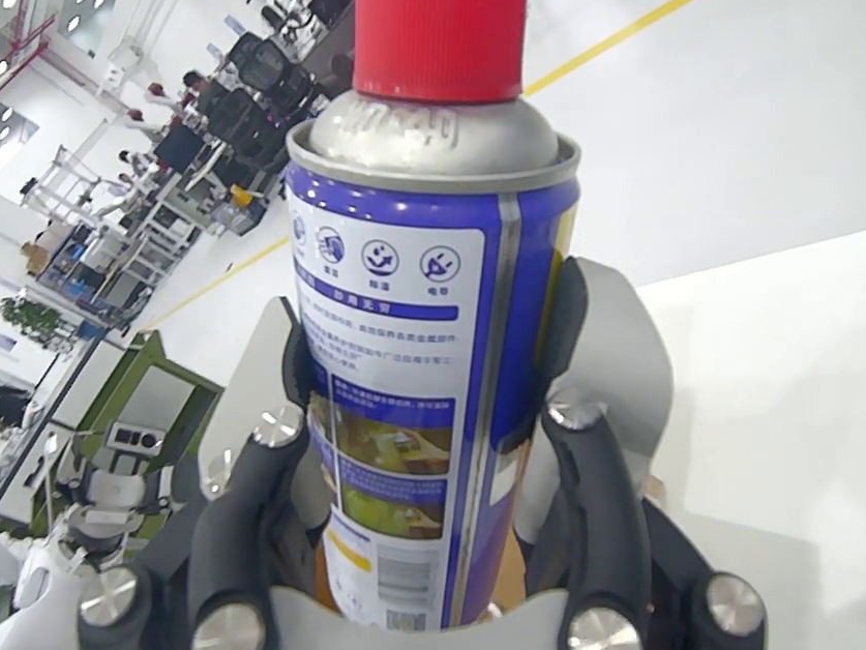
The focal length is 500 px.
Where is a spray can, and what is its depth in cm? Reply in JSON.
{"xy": [434, 195], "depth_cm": 8.6}
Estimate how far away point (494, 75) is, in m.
0.091
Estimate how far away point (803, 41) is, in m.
1.312
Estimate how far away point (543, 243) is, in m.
0.093
